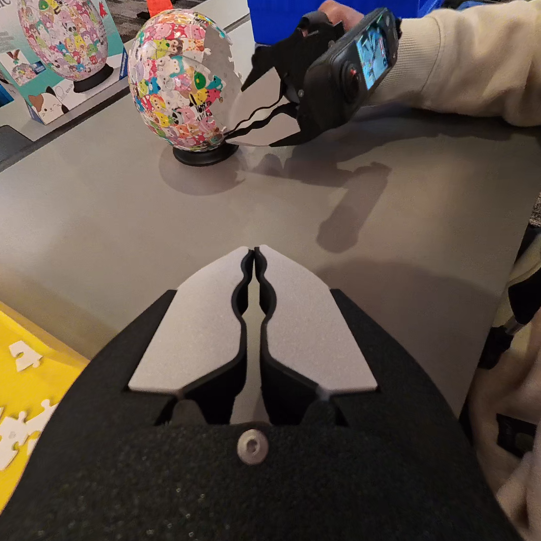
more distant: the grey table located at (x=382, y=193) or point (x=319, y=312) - The grey table located at (x=382, y=193).
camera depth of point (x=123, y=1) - 103.8 inches.
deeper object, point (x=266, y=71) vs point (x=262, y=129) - Point (x=262, y=129).
